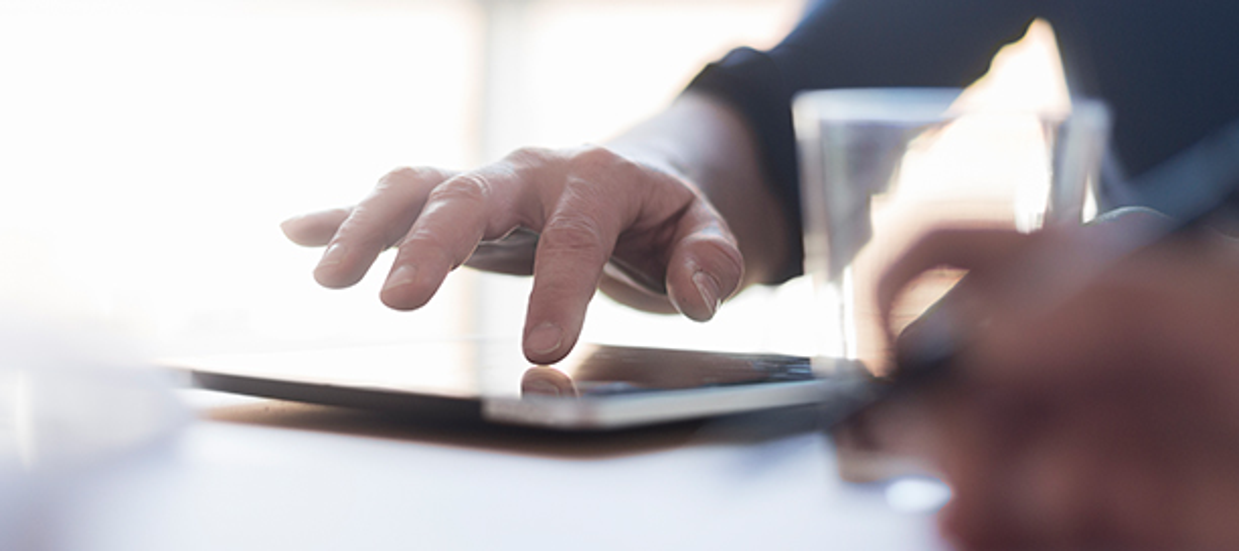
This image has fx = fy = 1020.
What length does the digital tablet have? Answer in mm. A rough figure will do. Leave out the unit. 240
